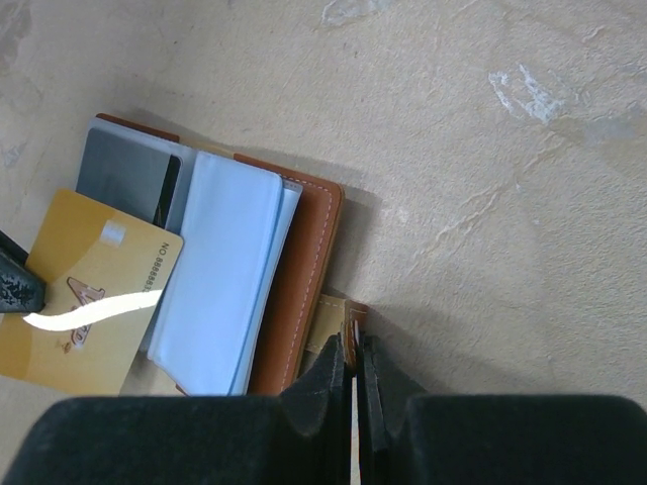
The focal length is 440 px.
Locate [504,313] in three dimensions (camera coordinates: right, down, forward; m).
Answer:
(0.057, 0.022, 0.132)

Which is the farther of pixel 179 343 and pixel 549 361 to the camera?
pixel 179 343

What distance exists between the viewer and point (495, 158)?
0.135 metres

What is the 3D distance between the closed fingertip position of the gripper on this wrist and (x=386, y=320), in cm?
1.2

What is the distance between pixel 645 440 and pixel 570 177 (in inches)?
4.38

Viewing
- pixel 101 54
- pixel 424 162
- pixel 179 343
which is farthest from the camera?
pixel 101 54

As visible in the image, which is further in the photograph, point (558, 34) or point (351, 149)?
point (351, 149)

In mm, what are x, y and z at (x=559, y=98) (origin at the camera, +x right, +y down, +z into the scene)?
(71, -43, 126)

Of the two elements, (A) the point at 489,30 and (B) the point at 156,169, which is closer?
(A) the point at 489,30

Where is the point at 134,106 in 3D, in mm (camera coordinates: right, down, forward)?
(-95, -69, 232)

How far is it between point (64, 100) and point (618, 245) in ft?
0.947

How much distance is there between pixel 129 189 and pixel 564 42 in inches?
7.02

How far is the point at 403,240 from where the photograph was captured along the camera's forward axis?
0.494 feet

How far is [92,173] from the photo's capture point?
0.214 meters

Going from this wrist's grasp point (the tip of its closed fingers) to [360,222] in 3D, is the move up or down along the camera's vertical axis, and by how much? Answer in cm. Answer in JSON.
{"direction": "up", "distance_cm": 3.5}

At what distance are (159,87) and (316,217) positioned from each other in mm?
122

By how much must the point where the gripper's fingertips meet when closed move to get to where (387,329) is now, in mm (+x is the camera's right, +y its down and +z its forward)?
(11, 2, 5)

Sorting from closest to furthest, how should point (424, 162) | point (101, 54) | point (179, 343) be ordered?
point (424, 162) → point (179, 343) → point (101, 54)

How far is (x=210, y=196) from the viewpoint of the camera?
0.178 m

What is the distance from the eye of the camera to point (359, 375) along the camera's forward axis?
10.1 cm

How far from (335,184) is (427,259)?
0.140 ft

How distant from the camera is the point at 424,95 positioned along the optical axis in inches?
5.88

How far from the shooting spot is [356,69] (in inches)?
6.46

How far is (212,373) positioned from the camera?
0.171 meters

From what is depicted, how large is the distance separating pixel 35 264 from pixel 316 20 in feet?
0.501

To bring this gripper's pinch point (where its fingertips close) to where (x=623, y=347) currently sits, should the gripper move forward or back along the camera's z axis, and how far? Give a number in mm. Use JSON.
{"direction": "back", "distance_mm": 33}

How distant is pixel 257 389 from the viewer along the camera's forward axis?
0.168m
